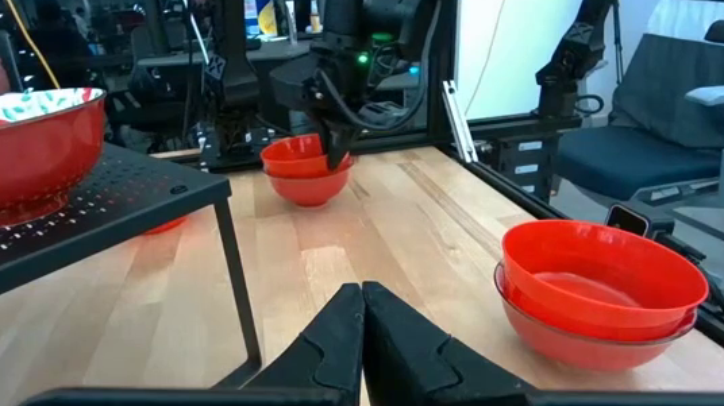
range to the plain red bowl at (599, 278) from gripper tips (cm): 30.5
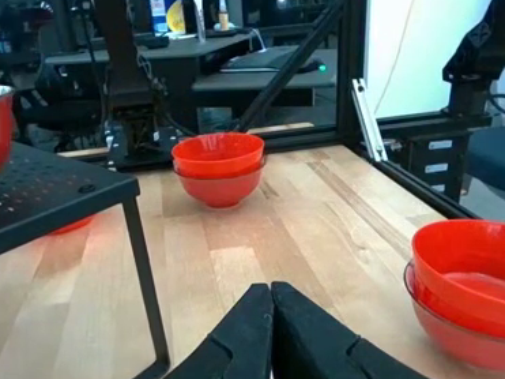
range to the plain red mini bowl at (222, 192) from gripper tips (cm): 44.2
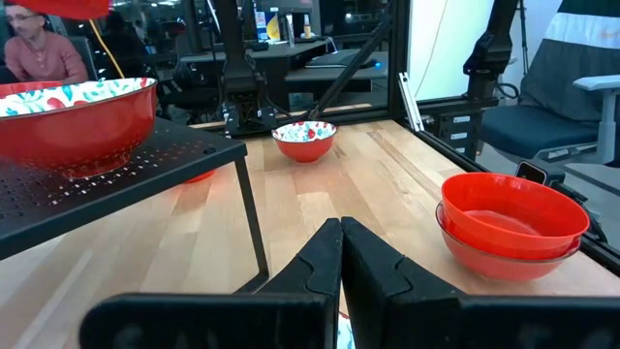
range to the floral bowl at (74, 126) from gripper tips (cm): 18.2
